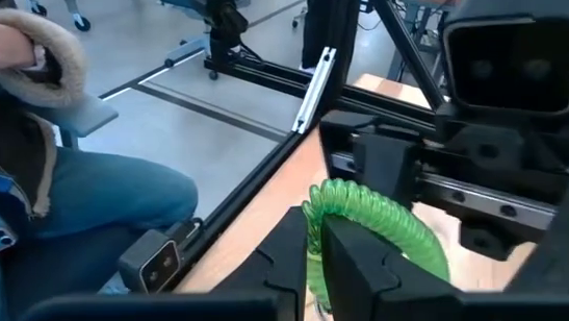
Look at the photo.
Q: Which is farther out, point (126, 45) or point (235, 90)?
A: Point (126, 45) lies farther out.
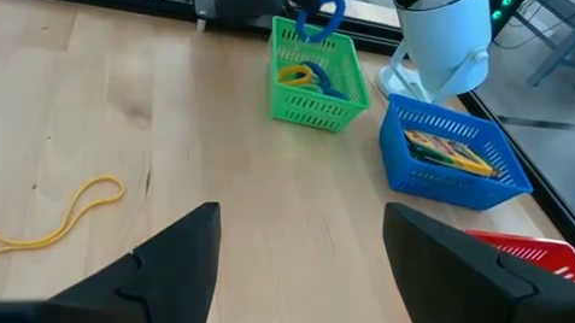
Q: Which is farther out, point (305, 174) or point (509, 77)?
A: Point (509, 77) lies farther out.
